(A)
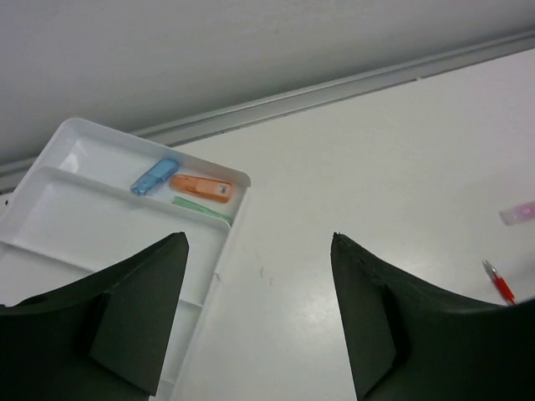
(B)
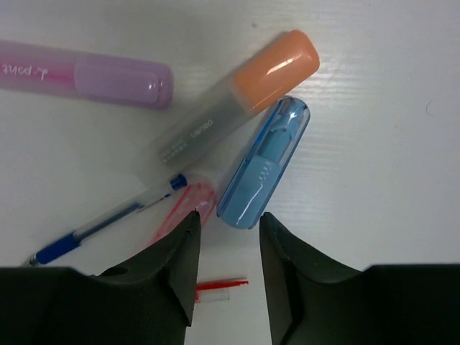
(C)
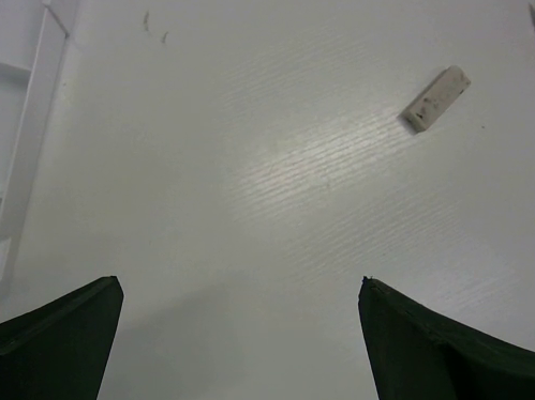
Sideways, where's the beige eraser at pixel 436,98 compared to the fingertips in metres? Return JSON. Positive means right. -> {"right_m": 0.147}
